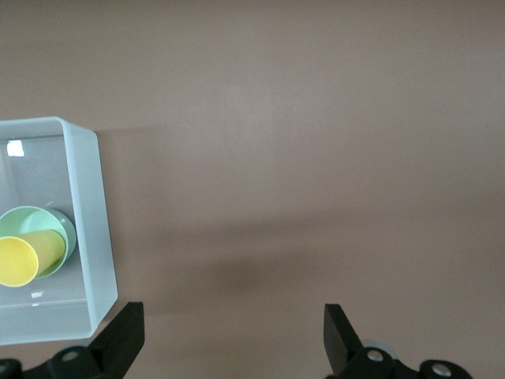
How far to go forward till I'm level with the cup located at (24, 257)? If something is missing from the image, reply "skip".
25.5 centimeters
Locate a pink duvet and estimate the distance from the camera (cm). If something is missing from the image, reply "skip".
skip
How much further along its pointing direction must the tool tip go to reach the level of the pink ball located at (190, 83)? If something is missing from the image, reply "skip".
skip
